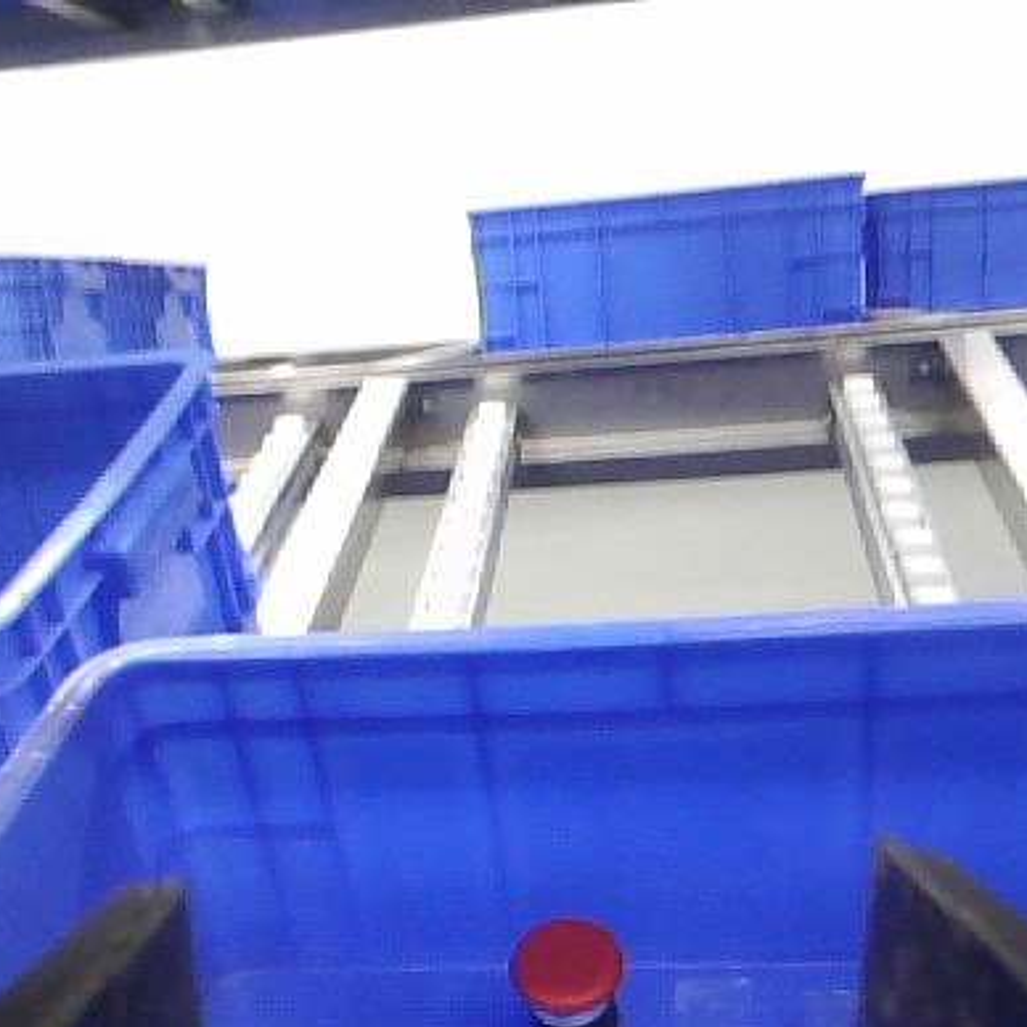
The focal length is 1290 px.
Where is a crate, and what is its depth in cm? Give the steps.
Position in the image: (753, 258)
Endpoints: (480, 285), (859, 248)
Apparent size = sqrt((859 - 480)^2 + (285 - 248)^2) = 381 px
Physical size: about 37.6 cm
Depth = focal length * physical size / apparent size = 1290 * 37.6 / 381 = 127.3 cm
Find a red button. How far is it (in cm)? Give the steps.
Position in the image: (570, 964)
Endpoints: (512, 967), (623, 967)
Apparent size = 623 - 512 = 111 px
Physical size: about 3.7 cm
Depth = focal length * physical size / apparent size = 1290 * 3.7 / 111 = 43.0 cm
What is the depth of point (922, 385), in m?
1.002
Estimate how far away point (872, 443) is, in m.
0.907
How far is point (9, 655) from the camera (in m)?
0.503
